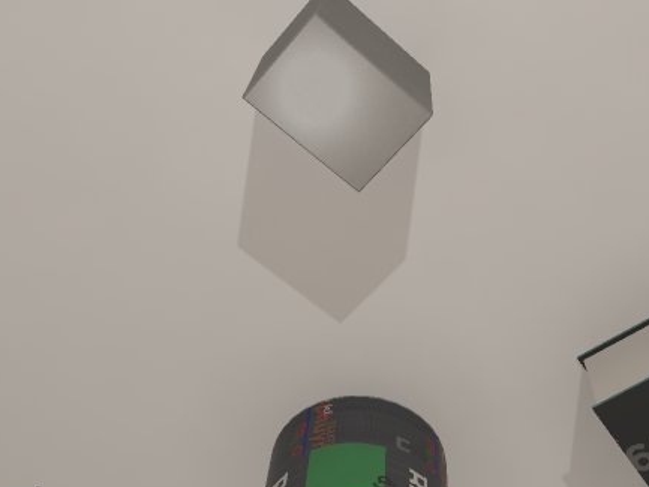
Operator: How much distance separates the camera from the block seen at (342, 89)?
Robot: 246 mm
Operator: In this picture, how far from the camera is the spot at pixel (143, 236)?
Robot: 317 mm
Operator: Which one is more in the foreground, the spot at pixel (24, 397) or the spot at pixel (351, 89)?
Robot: The spot at pixel (351, 89)
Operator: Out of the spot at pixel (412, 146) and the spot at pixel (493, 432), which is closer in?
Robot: The spot at pixel (412, 146)
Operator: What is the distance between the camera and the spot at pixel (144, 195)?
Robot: 310 mm
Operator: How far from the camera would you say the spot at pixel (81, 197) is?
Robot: 312 mm
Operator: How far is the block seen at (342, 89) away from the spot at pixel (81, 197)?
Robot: 110 mm
